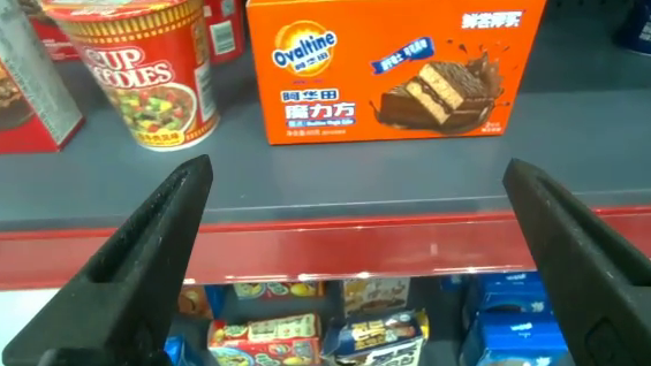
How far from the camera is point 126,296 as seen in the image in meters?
0.074

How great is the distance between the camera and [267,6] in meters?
0.216

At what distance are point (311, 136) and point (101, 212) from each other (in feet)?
0.488

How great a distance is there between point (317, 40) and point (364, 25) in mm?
29

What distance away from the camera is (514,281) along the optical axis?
51.8 cm

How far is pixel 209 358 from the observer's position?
1.858 ft

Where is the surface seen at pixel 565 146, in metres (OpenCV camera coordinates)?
(0.172, -0.026, 0.271)

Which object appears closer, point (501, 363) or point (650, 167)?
point (650, 167)

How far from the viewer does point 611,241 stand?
0.086m

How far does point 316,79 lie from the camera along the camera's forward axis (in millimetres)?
247

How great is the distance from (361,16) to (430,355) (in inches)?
19.81

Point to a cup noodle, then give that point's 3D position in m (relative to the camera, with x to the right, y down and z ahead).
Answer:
(144,65), at (-0.111, -0.072, 0.234)

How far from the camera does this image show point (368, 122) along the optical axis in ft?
0.886

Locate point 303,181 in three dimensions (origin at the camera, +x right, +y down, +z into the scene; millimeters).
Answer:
(-15, -1, 253)

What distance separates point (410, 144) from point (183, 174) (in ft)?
0.651

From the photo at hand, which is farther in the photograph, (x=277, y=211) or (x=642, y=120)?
(x=642, y=120)

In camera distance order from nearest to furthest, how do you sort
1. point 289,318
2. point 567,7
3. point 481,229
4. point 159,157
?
1. point 481,229
2. point 159,157
3. point 567,7
4. point 289,318

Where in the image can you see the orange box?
[395,59]

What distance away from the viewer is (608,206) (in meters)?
0.238
